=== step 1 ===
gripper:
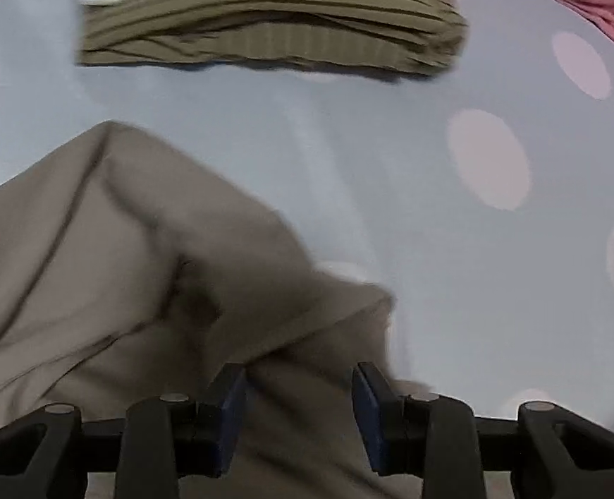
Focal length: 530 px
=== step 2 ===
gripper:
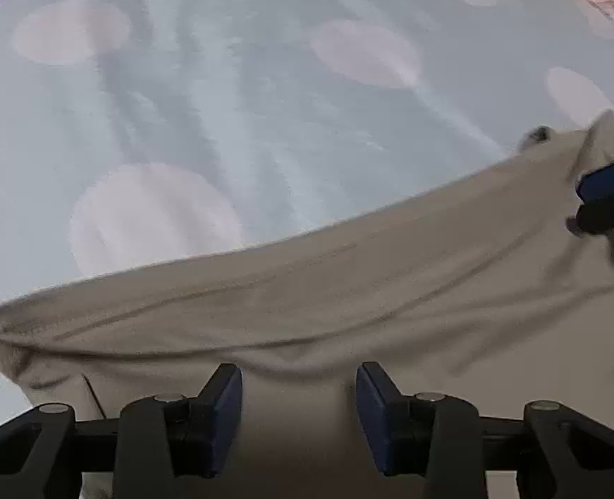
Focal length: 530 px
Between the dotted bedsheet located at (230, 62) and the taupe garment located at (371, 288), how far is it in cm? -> 15.7
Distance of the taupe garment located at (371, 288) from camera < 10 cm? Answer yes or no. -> No.
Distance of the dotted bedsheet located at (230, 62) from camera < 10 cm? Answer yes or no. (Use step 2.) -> No.
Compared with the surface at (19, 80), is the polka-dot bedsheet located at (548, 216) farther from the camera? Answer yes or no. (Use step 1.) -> Yes.
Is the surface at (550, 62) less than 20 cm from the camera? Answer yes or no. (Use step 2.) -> No.
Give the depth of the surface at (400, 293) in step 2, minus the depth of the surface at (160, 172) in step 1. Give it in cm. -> -5.8
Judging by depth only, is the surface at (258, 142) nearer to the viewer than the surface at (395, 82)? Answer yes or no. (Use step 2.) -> Yes.
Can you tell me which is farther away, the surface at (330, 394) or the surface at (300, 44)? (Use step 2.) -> surface at (300, 44)
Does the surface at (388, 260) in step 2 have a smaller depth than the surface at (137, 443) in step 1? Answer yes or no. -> No.
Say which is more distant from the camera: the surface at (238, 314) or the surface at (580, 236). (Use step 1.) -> surface at (580, 236)
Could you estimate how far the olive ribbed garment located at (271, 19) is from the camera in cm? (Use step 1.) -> 28.7
